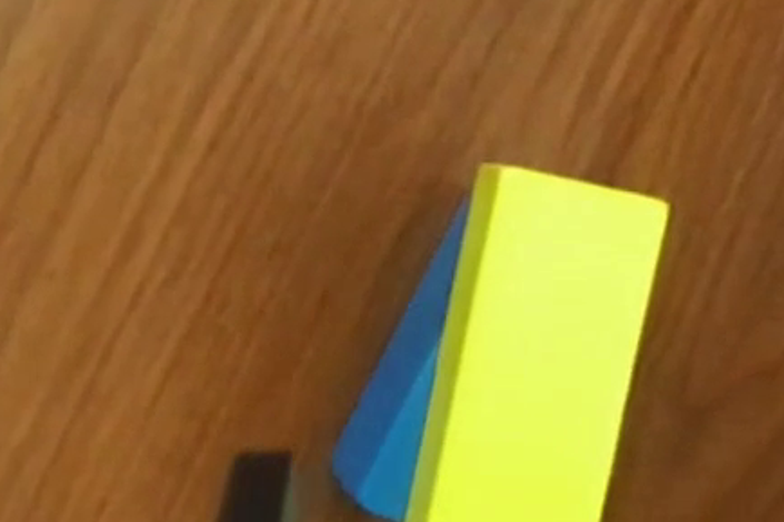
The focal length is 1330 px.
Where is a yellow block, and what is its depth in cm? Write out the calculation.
Position in the image: (560, 242)
Opposite edges: (424, 429), (610, 470)
Size in pixels = sqrt((610 - 424)^2 + (470 - 429)^2) = 190 px
Physical size: about 2.9 cm
Depth = focal length * physical size / size in pixels = 1330 * 2.9 / 190 = 20.3 cm
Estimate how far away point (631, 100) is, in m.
0.252
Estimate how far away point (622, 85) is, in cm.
25.1
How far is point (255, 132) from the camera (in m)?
0.234
